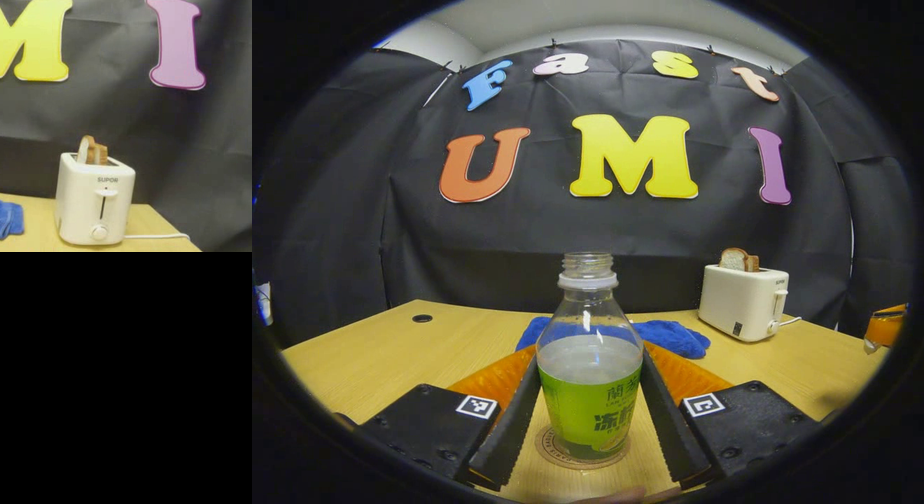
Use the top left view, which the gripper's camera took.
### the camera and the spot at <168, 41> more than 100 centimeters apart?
no

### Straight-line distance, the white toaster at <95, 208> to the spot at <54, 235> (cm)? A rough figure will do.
12

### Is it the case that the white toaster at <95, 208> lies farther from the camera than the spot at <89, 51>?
no

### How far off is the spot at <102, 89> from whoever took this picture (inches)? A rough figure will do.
25

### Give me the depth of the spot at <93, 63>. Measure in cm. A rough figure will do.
64

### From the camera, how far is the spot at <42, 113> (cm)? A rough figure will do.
63

